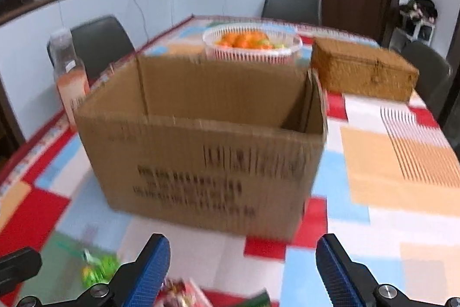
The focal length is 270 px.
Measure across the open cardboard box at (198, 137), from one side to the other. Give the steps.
Physical span ≈ 20.3 cm
Opposite edges: (188, 226), (208, 56)
Span in pixels = √((208 − 188)² + (226 − 56)²) = 171 px
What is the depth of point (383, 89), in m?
0.551
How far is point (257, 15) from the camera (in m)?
1.798
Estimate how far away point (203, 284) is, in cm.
25.6
